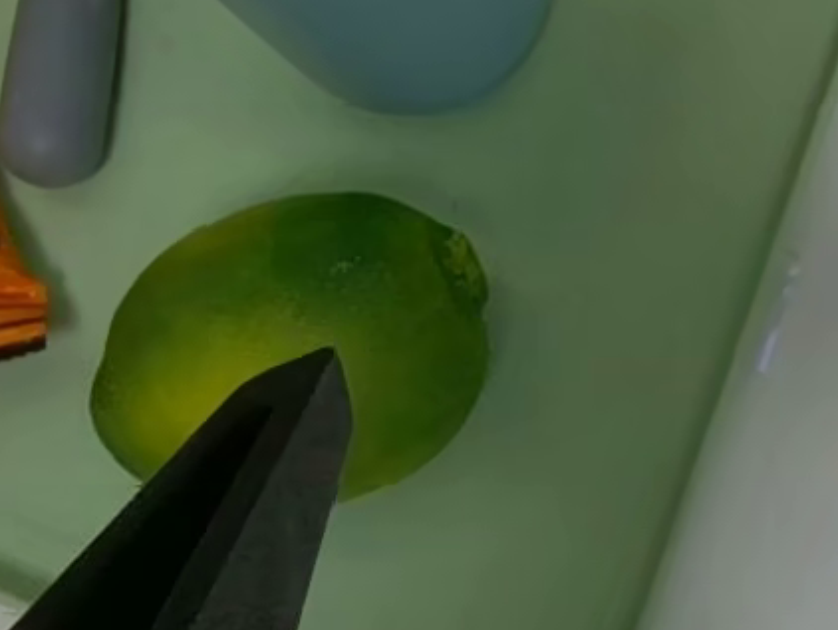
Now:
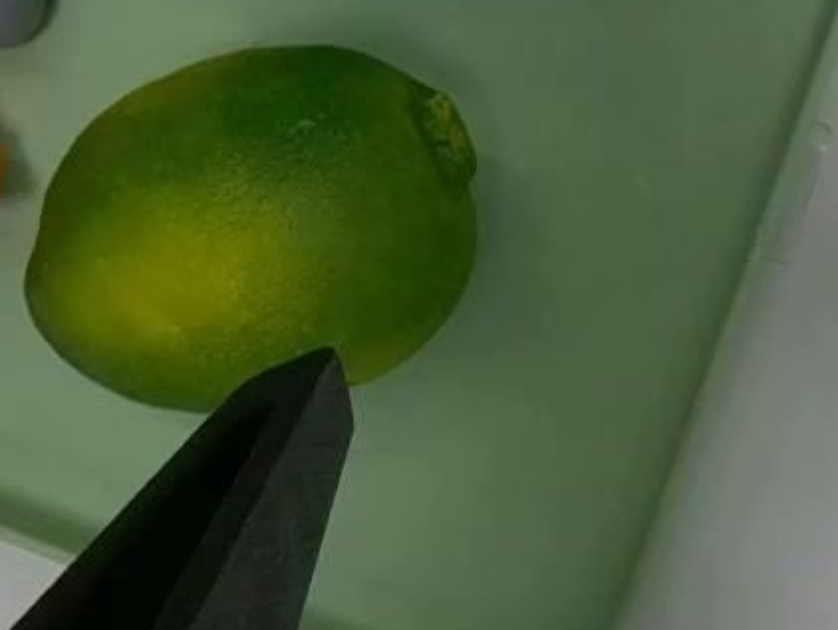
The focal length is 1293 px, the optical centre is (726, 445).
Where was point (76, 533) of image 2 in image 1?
hidden
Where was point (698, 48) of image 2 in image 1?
[681, 183]
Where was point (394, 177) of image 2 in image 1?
[419, 308]
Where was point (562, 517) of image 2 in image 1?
[567, 605]
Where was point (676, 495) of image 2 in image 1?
[670, 583]
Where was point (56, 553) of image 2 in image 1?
out of view
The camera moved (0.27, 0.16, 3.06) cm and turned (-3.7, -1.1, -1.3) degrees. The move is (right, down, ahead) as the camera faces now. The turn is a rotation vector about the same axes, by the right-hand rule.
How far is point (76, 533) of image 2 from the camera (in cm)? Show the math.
Match in image 1: hidden, so can't triangulate
Estimated depth ≈ 28.4 cm
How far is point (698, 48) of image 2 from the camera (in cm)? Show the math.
Match in image 1: (681, 183)
Lens distortion: small
Corrected for the turn = (681, 183) rotated by (3.7, 1.1, 1.3) degrees = (712, 94)
Disparity in y = 94 - 48 = 46 px
Pixels from centre = 94 - 445 = -351 px
Depth = (focal length * move down - pixels from centre * move ahead) / disparity = (1293 * 0.16 - (-351) * 3.06) / 46 = (206.88 - (-1074.06)) / 46 = 1280.94 / 46 = 27.8 cm
